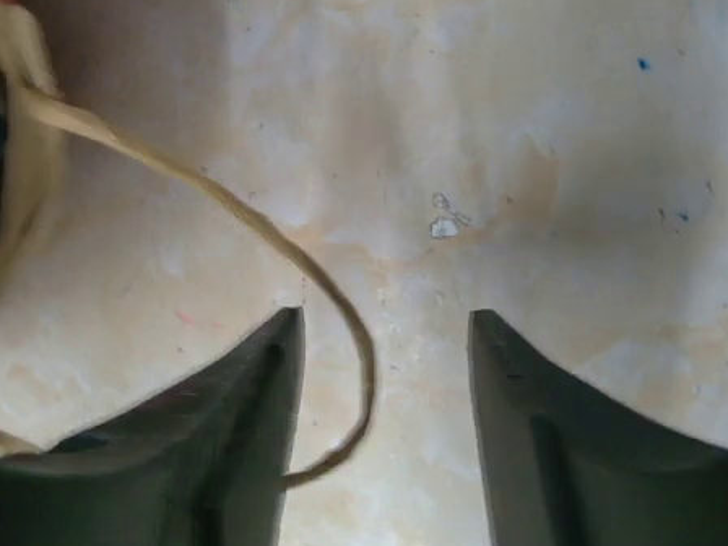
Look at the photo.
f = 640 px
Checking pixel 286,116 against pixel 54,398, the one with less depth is pixel 286,116.
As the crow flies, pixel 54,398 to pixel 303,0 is 21.8 cm.
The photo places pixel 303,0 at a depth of 17.9 cm.
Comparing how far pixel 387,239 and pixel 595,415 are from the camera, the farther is pixel 387,239.
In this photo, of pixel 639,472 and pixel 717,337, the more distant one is pixel 717,337.
